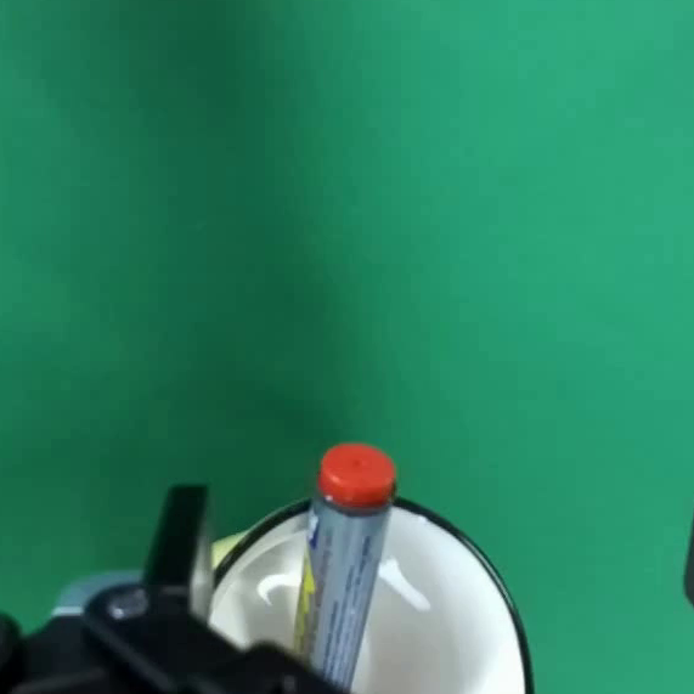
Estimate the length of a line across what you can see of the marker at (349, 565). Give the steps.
Real size ≈ 1.7 cm
Opposite edges: (305, 556), (377, 572)
Size in pixels = √((377 − 305)² + (572 − 556)²) = 74 px
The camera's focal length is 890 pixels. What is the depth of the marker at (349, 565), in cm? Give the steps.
Distance from the camera = focal length × real size / size in pixels = 890 × 1.7 / 74 = 20.4 cm
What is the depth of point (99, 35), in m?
0.310
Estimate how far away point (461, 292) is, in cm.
34.6
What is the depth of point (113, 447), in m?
0.281
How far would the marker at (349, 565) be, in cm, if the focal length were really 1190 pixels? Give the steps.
Distance from the camera = focal length × real size / size in pixels = 1190 × 1.7 / 74 = 27.3 cm
